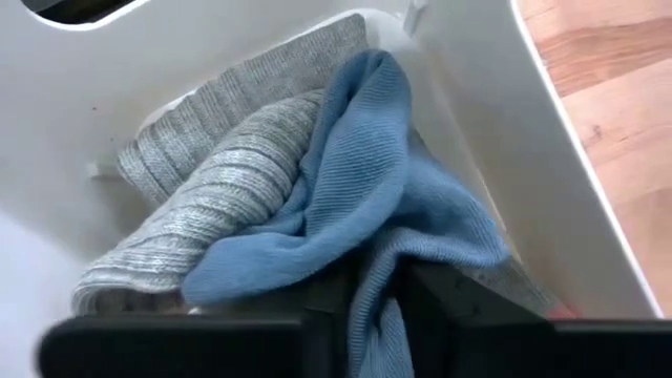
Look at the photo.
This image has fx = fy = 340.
Work out where to send the fingers, relative to themselves, to reach the blue knit cloth near (368, 200). Tell me briefly.
Roughly 0.3 cm to the left, 2.5 cm up and 1.9 cm back.
